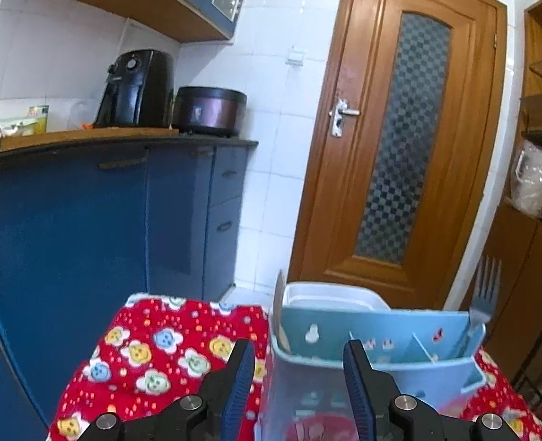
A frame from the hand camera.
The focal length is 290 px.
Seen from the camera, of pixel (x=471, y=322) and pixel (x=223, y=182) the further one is pixel (x=223, y=182).
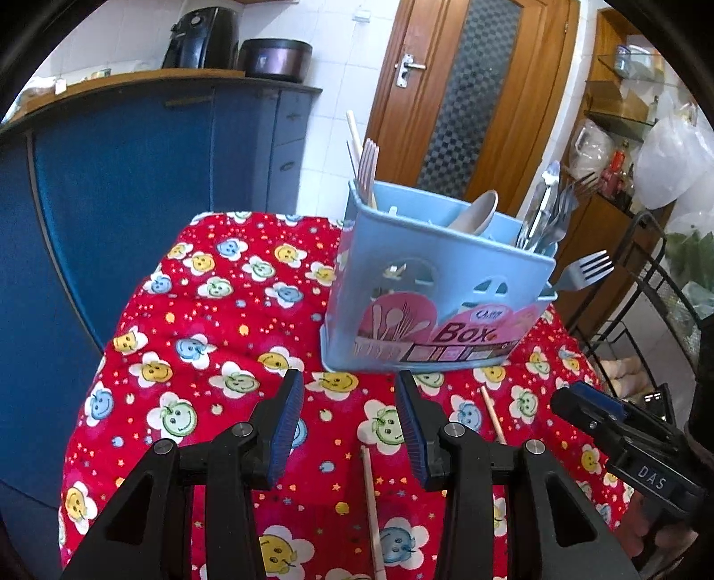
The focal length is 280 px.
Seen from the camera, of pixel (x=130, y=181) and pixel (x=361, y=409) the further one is pixel (x=130, y=181).
